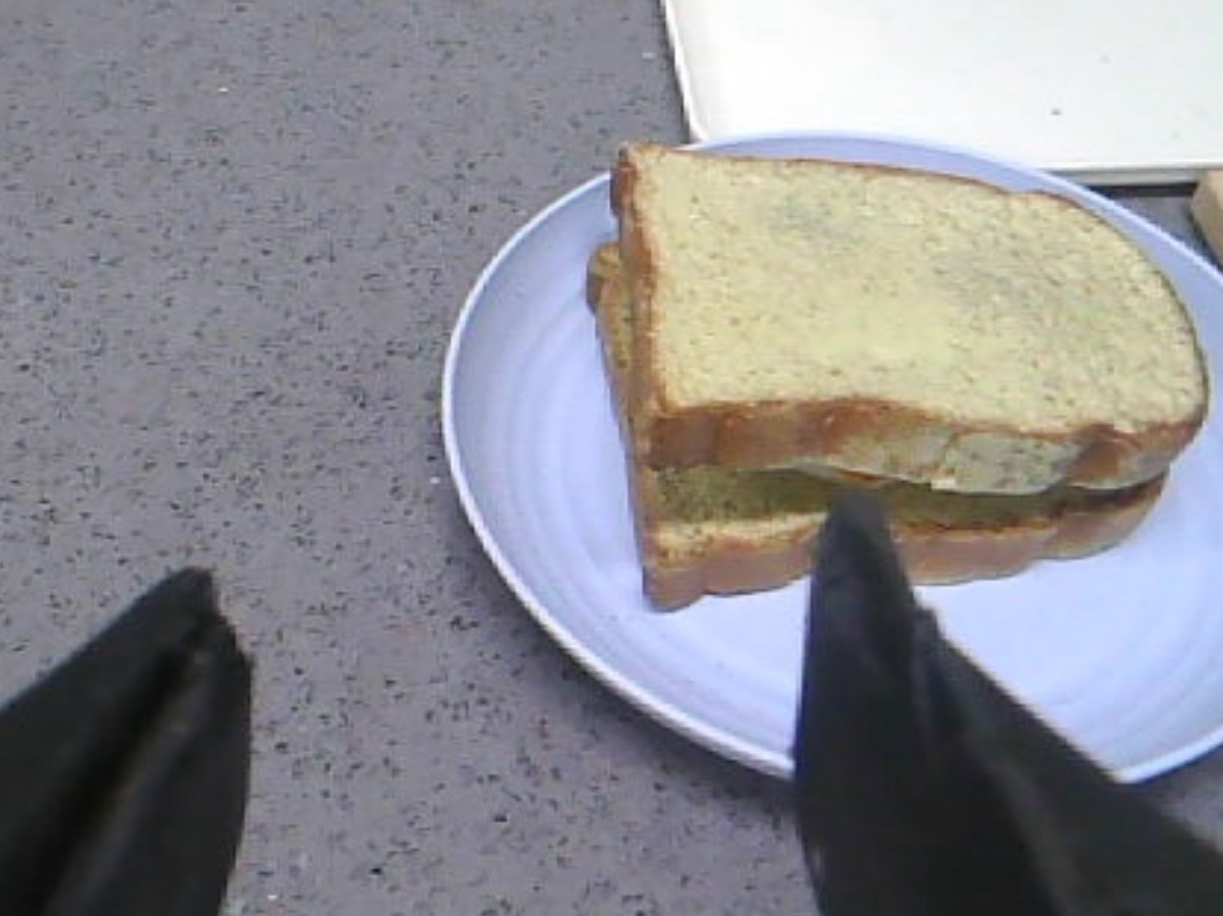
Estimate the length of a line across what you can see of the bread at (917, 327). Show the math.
Physical size ≈ 14.0 cm
Edge pixels: (633, 304), (1199, 351)
Size in pixels = √((1199 − 633)² + (351 − 304)²) = 568 px
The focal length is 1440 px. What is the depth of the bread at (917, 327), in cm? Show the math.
Depth = focal length × physical size / size in pixels = 1440 × 14.0 / 568 = 35.5 cm
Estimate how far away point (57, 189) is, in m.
0.47
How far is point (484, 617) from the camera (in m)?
0.36
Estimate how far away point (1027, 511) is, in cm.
35.2
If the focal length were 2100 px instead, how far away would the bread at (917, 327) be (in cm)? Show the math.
Depth = focal length × physical size / size in pixels = 2100 × 14.0 / 568 = 51.8 cm
